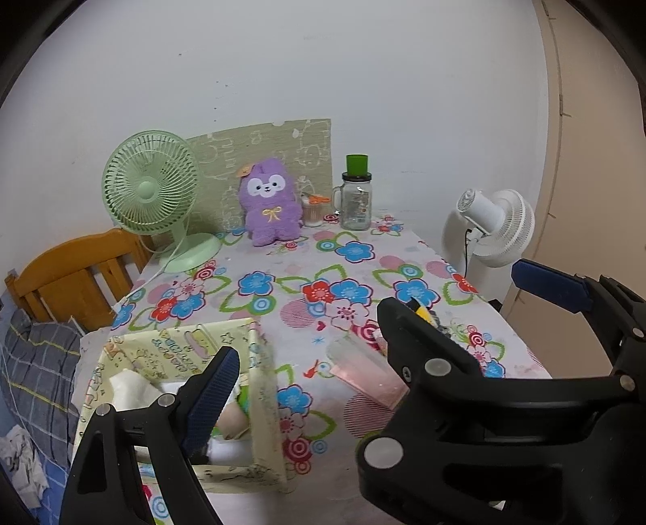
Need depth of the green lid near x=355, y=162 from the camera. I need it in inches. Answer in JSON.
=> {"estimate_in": 20.8}
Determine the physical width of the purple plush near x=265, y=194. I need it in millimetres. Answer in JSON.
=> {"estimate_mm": 129}
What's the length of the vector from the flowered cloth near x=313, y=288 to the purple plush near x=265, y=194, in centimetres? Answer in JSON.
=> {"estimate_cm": 27.1}
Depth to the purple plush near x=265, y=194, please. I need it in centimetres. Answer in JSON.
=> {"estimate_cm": 54.4}
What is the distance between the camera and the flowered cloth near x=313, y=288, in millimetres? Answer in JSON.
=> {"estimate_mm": 434}
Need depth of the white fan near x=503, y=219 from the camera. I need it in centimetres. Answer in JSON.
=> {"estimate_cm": 64.2}
